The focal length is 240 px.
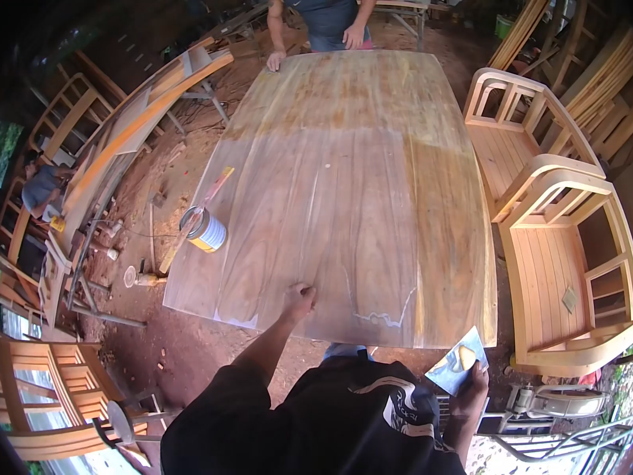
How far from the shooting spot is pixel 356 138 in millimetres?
796

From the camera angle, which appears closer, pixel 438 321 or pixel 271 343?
pixel 271 343

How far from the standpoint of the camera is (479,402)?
0.900 feet

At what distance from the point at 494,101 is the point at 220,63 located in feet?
7.180

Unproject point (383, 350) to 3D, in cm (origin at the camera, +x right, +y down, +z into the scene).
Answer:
(35.7, 61.0, 118.1)

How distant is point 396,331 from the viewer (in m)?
0.537

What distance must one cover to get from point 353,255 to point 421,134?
51.3cm

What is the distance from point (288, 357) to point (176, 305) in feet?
2.584

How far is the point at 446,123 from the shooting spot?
0.762 m

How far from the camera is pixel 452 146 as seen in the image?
2.366 feet

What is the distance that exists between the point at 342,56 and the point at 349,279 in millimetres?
1219

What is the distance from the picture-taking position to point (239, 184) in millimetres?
805

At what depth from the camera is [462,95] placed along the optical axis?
224.1 cm

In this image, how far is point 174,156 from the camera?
2.275 meters

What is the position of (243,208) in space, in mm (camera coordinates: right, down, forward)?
(-233, -94, 754)

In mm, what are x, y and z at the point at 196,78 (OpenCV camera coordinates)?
(-766, -999, 1150)

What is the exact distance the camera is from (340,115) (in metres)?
0.861

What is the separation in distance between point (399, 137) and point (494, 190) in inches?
29.13

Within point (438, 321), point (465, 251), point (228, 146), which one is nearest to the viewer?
point (438, 321)

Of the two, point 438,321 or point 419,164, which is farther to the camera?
point 419,164

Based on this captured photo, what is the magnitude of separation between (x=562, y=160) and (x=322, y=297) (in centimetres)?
107.3

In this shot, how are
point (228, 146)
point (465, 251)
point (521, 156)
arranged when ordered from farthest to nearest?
1. point (521, 156)
2. point (228, 146)
3. point (465, 251)

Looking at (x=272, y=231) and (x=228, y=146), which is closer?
(x=272, y=231)
